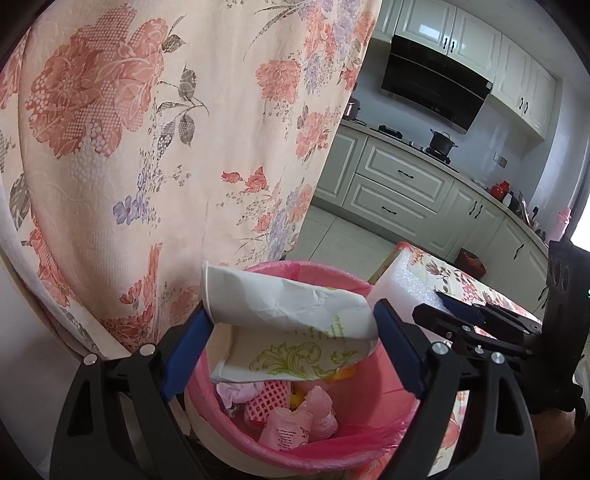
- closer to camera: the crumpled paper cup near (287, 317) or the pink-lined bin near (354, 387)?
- Looking at the crumpled paper cup near (287, 317) and the pink-lined bin near (354, 387), what sits nearer the lens is the crumpled paper cup.
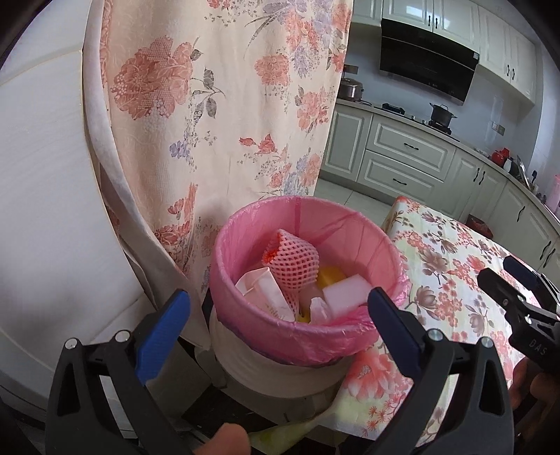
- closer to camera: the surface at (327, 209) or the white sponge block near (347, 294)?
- Looking at the surface at (327, 209) and the white sponge block near (347, 294), what sits nearer the lens is the white sponge block near (347, 294).
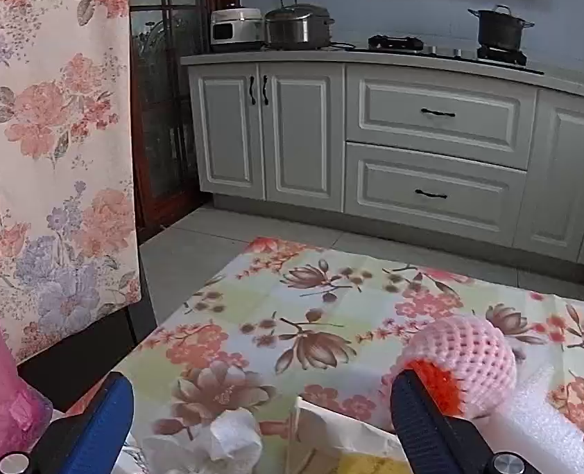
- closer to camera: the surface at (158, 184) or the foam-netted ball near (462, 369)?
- Looking at the surface at (158, 184) and the foam-netted ball near (462, 369), what sits nearer the lens is the foam-netted ball near (462, 369).
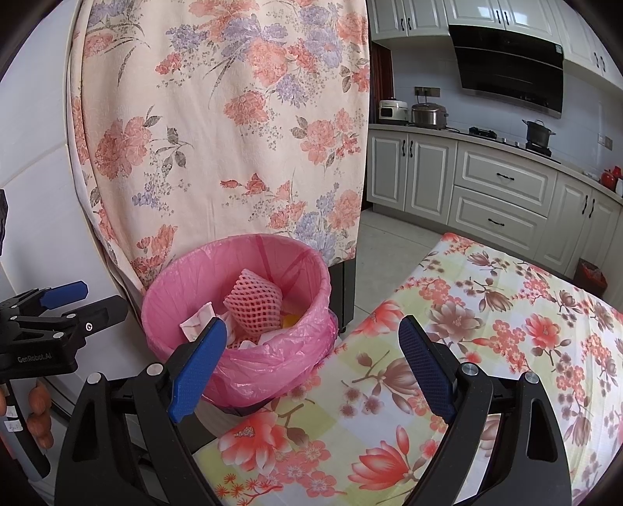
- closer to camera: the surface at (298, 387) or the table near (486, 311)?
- Looking at the surface at (298, 387) and the table near (486, 311), what sits nearer the lens is the surface at (298, 387).
